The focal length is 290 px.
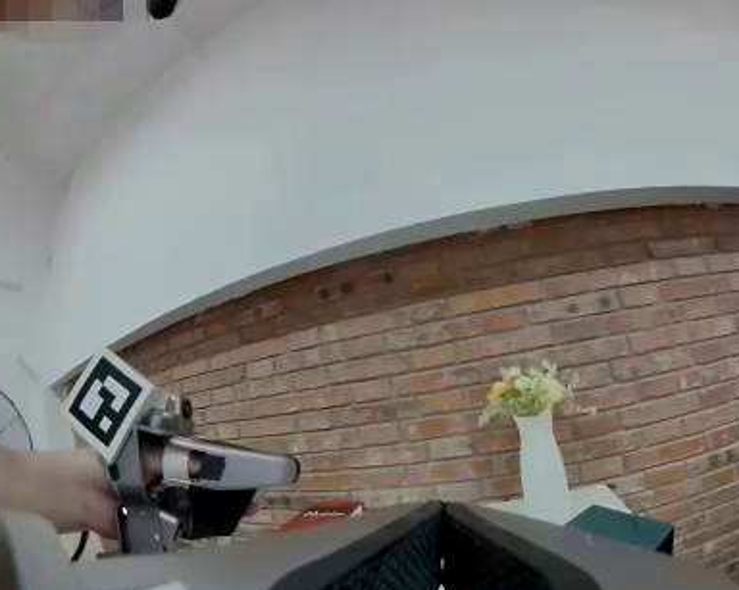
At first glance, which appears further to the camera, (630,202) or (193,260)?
(193,260)

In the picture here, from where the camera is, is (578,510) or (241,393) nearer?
(578,510)

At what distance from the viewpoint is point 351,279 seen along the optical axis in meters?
0.844

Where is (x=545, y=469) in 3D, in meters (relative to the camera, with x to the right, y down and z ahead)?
(0.327, 0.329, 0.414)

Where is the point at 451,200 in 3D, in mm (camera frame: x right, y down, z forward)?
(172, -213, 631)

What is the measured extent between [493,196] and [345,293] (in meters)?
0.461

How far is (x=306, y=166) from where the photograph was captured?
818 millimetres

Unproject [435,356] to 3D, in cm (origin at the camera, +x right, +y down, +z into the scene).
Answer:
(16.3, 15.1, 69.8)

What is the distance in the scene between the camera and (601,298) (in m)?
0.569

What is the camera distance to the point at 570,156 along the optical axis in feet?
1.810

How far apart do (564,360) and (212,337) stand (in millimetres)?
1116

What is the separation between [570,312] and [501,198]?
0.318 metres

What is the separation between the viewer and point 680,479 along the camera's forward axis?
1.168 ft

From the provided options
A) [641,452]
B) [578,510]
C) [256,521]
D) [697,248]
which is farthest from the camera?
[256,521]

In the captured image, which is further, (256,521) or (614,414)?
(256,521)

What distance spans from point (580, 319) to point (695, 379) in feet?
1.196

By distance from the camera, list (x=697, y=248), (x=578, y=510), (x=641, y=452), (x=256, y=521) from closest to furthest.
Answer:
(x=578, y=510) → (x=641, y=452) → (x=697, y=248) → (x=256, y=521)

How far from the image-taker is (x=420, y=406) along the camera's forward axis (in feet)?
2.234

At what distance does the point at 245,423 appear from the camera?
88.9cm

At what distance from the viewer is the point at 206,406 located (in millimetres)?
976

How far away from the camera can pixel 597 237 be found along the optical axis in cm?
60.8

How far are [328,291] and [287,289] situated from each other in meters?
0.145

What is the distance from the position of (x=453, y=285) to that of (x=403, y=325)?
166 mm
